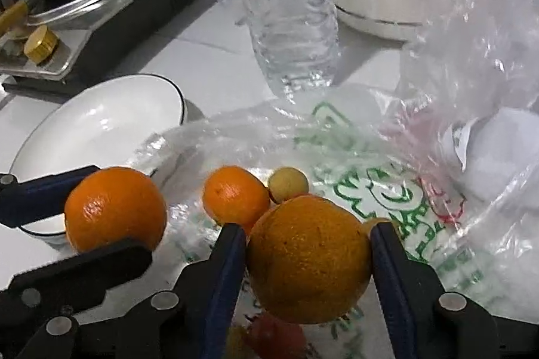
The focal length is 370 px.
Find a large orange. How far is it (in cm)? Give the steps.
Position in the image: (234, 195)
Edge pixels: (215, 220), (252, 174)
Apparent size = √((252 − 215)² + (220 − 174)²) = 59 px
Real size ≈ 3.3 cm
Depth = focal length × real size ÷ apparent size = 370 × 3.3 ÷ 59 = 20.7 cm
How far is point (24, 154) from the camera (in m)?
0.263
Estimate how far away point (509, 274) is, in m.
0.162
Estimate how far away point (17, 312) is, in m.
0.074
